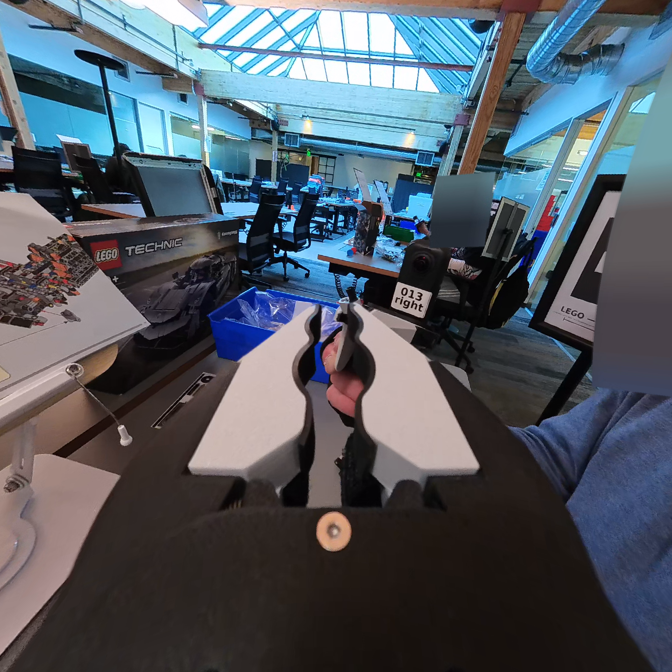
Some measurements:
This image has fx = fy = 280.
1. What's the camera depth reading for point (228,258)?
68.5cm
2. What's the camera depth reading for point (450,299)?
199.6cm
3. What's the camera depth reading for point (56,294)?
29.4cm
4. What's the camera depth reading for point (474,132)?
328.7cm
